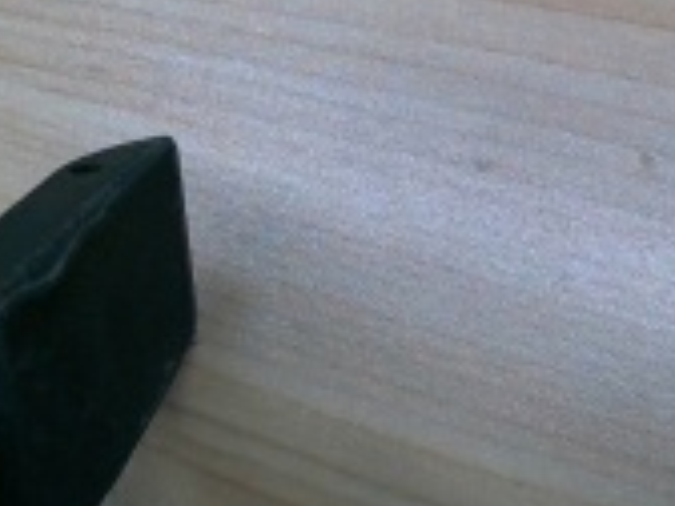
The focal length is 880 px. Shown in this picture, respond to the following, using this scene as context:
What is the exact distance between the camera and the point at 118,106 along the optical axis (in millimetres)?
118

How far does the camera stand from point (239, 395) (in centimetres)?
10.2

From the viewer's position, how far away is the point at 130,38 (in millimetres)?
121

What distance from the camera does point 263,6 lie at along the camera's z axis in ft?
0.396

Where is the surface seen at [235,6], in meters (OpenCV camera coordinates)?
(-0.014, -0.034, 0.121)

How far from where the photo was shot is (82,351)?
0.233 ft

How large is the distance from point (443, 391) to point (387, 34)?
0.049 metres

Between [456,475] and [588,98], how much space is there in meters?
0.050

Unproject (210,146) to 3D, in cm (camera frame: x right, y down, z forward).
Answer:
(-1.6, -1.4, 11.4)

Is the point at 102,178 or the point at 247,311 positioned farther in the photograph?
the point at 247,311

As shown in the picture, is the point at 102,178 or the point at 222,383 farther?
the point at 222,383

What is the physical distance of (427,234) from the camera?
105 mm

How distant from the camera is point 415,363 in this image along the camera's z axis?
0.100 m

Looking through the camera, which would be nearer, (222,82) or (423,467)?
(423,467)

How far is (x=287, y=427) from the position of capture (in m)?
0.100

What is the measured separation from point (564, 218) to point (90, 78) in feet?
0.213

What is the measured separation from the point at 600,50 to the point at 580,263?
0.100 feet

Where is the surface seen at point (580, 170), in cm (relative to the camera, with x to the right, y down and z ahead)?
(3.0, -1.0, 10.6)

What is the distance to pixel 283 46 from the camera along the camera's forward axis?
0.118 meters

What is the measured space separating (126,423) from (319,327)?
0.097 feet

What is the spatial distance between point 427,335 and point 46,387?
0.152 ft
